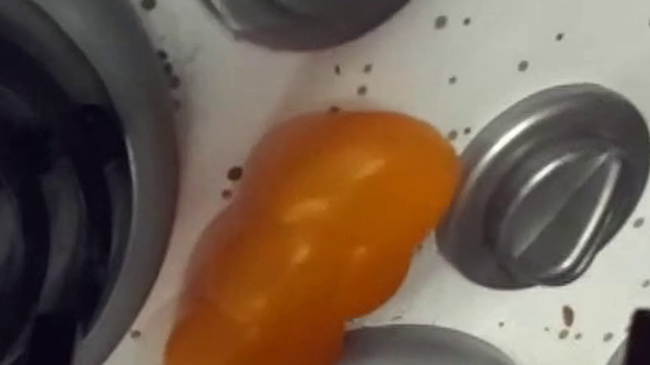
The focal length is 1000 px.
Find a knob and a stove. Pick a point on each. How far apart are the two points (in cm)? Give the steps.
Knob: at (553, 186), depth ≈ 22.2 cm
Stove: at (578, 7), depth ≈ 20.9 cm
Offset in the image plane ≈ 3.7 cm
Depth offset = 22.2 - 20.9 = 1.3 cm
Total distance = sqrt(offset in the image plane^2 + depth offset^2) = sqrt(3.7^2 + 1.3^2) = 3.9 cm
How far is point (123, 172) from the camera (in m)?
0.187
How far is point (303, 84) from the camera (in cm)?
20.0
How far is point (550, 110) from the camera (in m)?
0.218
